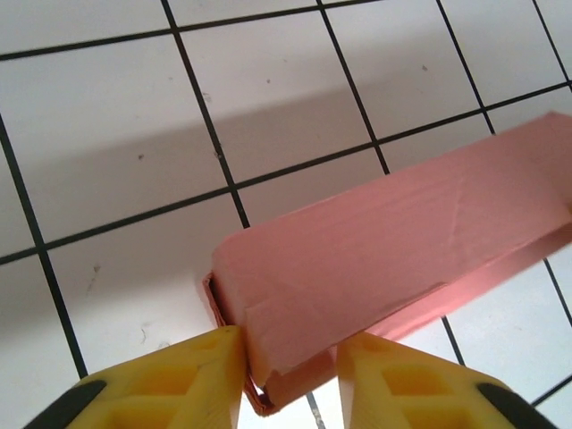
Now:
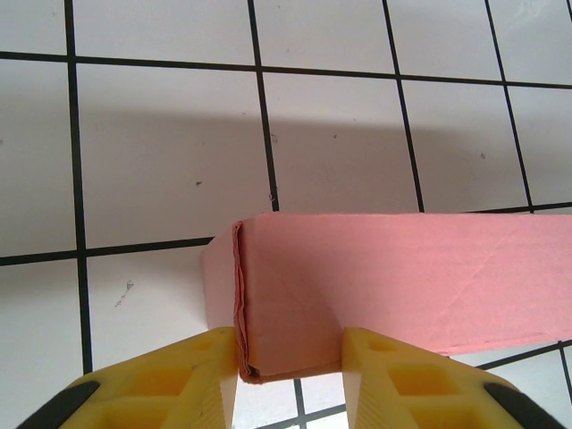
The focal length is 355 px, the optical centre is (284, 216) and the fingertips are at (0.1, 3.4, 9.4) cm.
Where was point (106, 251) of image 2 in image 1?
[66, 241]
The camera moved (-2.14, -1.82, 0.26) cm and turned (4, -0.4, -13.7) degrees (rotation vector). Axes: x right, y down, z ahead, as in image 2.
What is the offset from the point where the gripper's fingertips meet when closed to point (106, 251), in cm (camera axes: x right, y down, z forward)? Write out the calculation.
Match in image 1: (66, 241)
Lens distortion: small
Without the rotation = (66, 241) rotated by (-4, 0.4, 13.7) degrees = (66, 214)
Disparity in x = 66 - 106 = -40 px
Pixels from centre = 66 - 284 = -218 px
Depth = (focal length * move right - pixels from centre * move ahead) / disparity = (355 * (-2.14) - (-218) * 0.26) / (-40) = (-759.7 - (-56.68)) / (-40) = -703.02 / (-40) = 17.6 cm
Right of the camera = (x - centre x) * depth / focal length = (106 - 284) * 17.6 / 355 = -8.8 cm
Down from the camera = (y - centre y) * depth / focal length = (251 - 216) * 17.6 / 355 = 1.7 cm
Offset = (right, down, depth) - fingertips = (-8.8, 1.7, 17.6) - (0.1, 3.4, 9.4) = (-8.9, -1.7, 8.2) cm
If I closed now, would that point be between the fingertips? no
